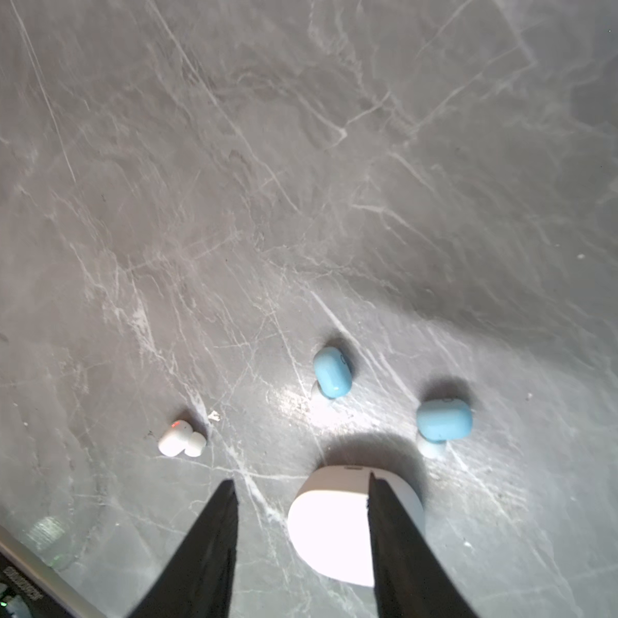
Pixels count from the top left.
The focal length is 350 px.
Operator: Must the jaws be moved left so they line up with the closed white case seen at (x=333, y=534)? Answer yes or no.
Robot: No.
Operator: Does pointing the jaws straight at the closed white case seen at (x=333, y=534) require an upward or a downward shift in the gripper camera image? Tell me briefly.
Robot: Down, in the image.
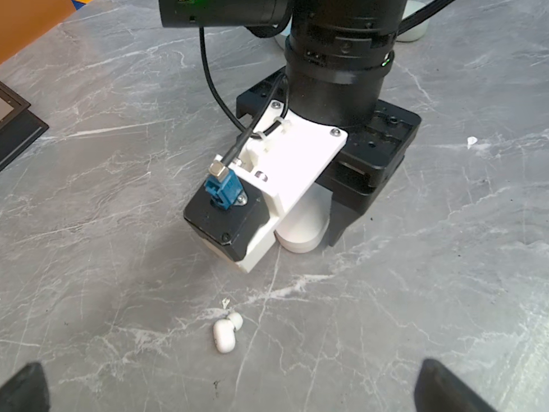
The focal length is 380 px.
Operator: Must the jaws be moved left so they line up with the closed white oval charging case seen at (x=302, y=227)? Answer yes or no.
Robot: No.
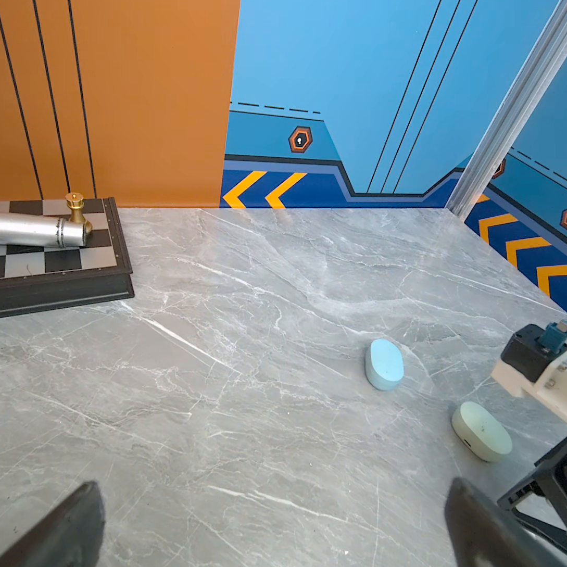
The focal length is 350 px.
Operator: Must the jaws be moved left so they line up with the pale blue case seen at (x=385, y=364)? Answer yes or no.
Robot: No.
